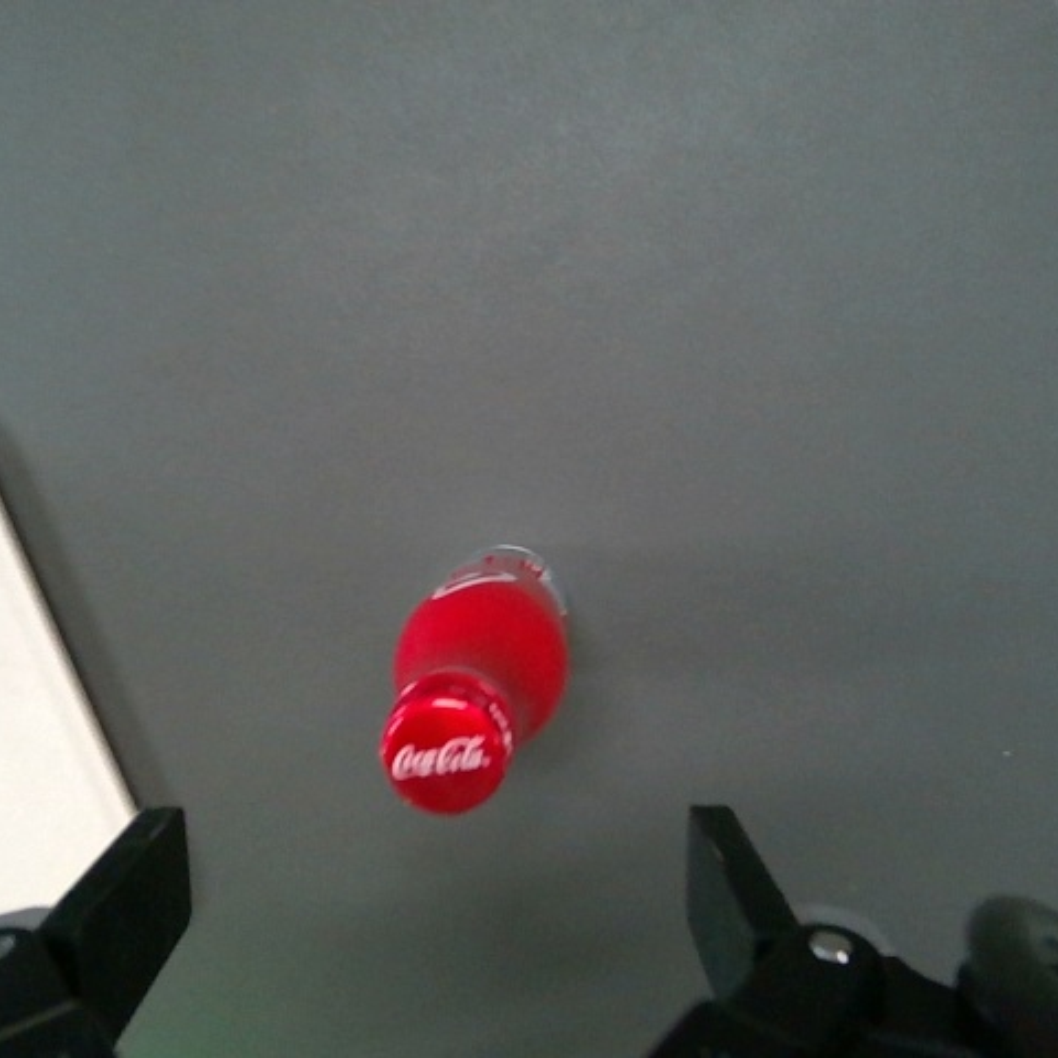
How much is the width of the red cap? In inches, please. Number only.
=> 1.1
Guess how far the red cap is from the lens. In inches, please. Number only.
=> 7.0
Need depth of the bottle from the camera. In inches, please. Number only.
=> 8.8
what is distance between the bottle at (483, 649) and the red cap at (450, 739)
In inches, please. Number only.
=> 1.9
